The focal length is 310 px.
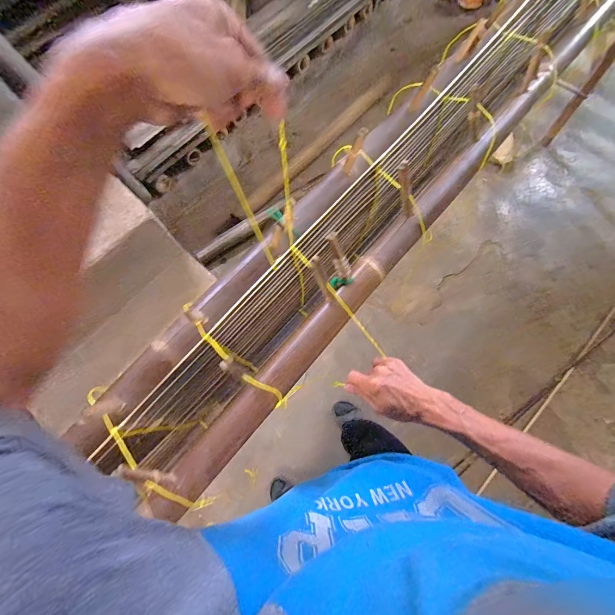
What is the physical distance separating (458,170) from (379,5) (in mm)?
1453

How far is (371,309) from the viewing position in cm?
163.4

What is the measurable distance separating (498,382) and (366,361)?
73.9cm

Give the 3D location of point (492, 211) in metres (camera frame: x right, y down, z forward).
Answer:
(0.866, -0.446, 1.466)

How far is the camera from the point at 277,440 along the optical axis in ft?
4.100

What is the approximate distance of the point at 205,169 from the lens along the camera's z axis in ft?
4.343

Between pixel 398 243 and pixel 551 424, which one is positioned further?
pixel 551 424

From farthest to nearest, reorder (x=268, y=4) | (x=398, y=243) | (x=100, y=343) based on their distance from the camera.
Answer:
(x=268, y=4) > (x=100, y=343) > (x=398, y=243)

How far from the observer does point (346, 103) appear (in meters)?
1.653

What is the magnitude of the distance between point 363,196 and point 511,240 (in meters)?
1.318

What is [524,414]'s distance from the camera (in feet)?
4.541

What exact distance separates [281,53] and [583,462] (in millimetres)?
1632

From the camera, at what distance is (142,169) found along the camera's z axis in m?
1.176

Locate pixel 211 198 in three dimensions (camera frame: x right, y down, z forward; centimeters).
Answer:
(-42.4, -48.5, 139.3)

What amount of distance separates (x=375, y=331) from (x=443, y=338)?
0.340m

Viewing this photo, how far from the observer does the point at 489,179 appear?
145.6 cm

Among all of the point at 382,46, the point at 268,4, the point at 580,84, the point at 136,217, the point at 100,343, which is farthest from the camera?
the point at 382,46

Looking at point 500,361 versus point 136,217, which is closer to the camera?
point 136,217

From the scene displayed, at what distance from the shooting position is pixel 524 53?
1.784 ft

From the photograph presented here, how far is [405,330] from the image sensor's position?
1.636 metres

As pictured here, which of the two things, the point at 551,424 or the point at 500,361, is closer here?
the point at 551,424

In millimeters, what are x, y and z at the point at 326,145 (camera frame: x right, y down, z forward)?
(103, -865, 1676)

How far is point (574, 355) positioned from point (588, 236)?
21.67 inches
